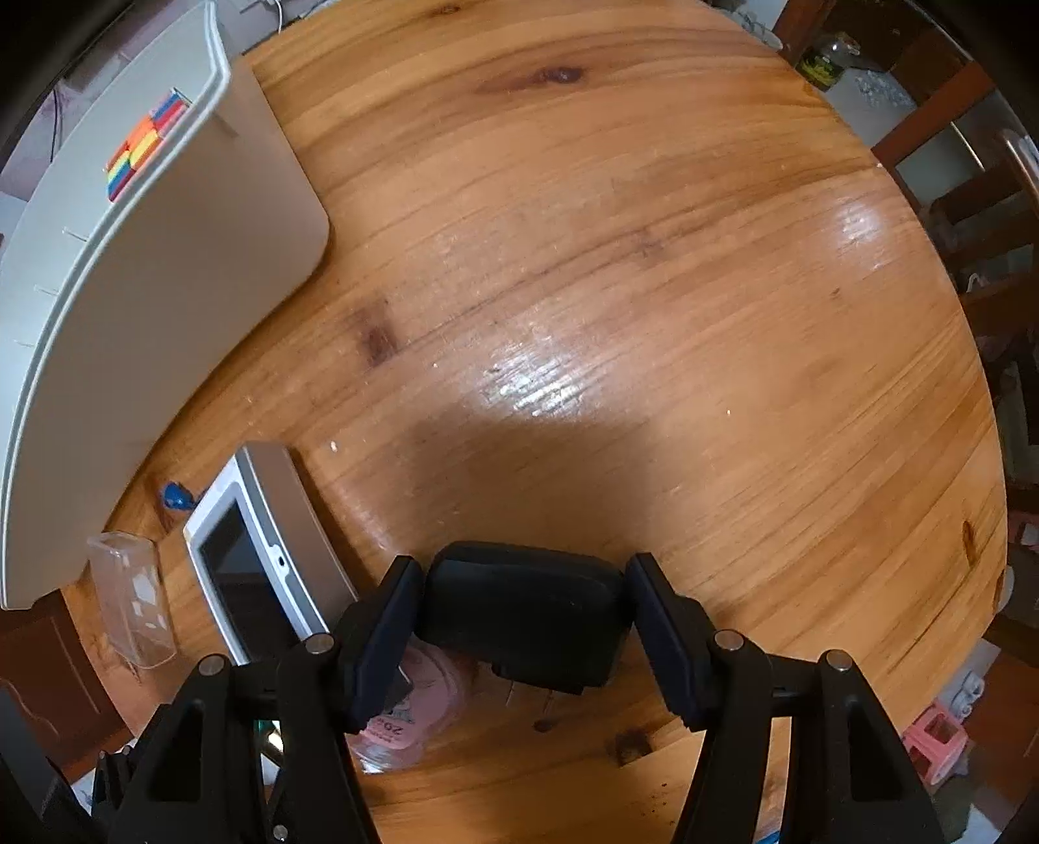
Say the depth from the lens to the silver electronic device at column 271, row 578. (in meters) 0.091 m
